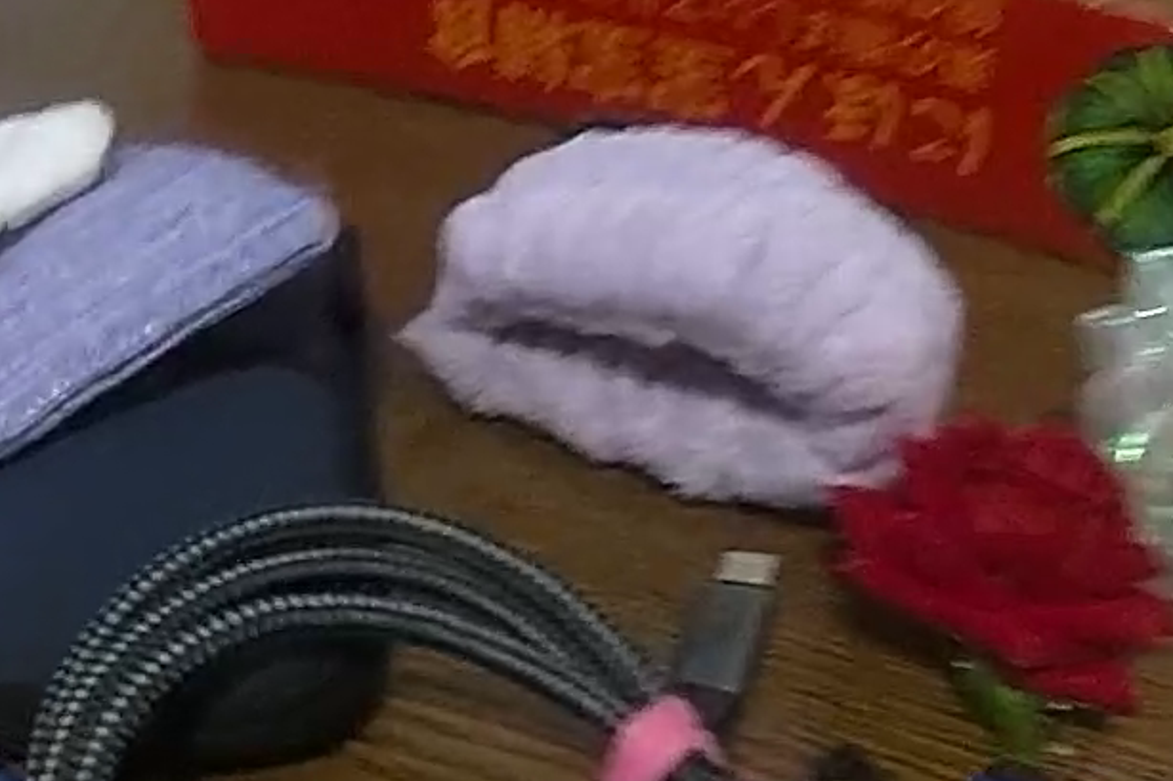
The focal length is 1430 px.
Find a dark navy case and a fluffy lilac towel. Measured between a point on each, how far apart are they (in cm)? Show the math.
Dark navy case: pixel (123, 455), depth ≈ 22.1 cm
Fluffy lilac towel: pixel (690, 304), depth ≈ 23.3 cm
Offset across the image ≈ 9.5 cm
Depth offset = 23.3 - 22.1 = 1.2 cm
Distance = sqrt(offset across the image^2 + depth offset^2) = sqrt(9.5^2 + 1.2^2) = 9.6 cm
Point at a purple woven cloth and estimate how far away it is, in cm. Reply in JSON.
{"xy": [60, 342], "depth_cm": 22.4}
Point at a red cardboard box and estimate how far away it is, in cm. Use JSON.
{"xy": [767, 37], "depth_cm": 34.7}
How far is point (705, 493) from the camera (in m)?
0.254
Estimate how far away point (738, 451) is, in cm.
24.6
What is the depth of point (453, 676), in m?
0.222
